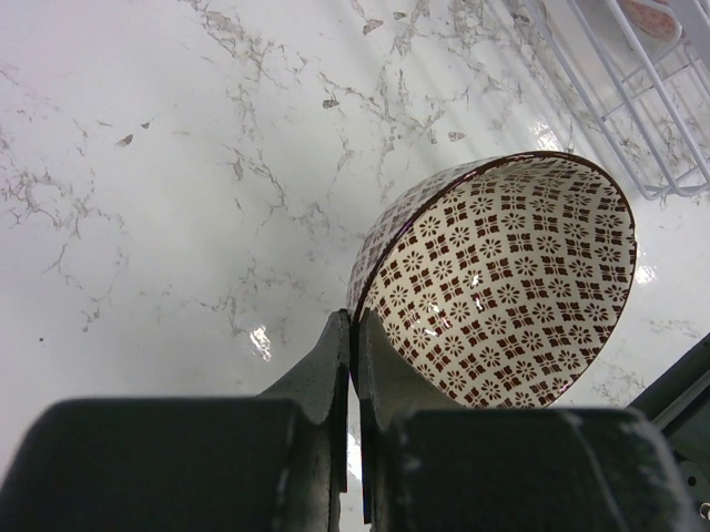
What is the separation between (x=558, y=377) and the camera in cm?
17.8

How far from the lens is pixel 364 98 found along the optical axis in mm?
283

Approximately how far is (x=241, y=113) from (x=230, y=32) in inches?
2.11

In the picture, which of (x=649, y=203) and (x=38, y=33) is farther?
(x=649, y=203)

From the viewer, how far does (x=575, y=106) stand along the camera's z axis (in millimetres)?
303

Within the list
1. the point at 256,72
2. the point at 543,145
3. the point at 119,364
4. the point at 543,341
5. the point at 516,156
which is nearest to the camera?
the point at 516,156

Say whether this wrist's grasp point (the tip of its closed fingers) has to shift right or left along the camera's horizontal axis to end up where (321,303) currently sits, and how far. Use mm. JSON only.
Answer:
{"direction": "left", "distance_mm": 23}

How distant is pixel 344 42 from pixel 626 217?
21.2 centimetres

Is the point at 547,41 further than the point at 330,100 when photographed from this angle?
Yes

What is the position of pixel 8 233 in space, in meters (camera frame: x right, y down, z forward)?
(-0.203, -0.020, 0.247)

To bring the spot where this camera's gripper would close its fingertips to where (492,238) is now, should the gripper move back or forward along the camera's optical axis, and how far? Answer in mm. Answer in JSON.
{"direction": "forward", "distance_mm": 29}

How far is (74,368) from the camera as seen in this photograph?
9.72 inches

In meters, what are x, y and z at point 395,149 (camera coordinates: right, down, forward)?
(0.022, -0.077, 0.283)

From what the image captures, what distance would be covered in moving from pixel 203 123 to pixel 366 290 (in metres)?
0.195

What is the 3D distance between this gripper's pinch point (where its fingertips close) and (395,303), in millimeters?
31

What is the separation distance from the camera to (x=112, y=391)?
249 millimetres

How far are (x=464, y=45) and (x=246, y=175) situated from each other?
172 millimetres

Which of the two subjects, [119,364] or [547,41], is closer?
[119,364]

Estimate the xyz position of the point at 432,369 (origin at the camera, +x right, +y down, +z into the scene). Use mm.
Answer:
(30, 43, 184)

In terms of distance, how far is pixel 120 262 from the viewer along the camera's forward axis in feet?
0.835

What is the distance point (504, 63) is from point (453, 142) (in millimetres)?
70

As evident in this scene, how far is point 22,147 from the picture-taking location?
25.2cm

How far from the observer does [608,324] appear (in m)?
0.172

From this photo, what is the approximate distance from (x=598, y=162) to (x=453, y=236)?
0.630 ft

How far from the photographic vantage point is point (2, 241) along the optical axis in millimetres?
247

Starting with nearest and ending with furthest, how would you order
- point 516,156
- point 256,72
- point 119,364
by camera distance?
point 516,156, point 119,364, point 256,72

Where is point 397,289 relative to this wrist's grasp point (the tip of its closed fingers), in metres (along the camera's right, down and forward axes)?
(0.016, -0.010, 0.025)
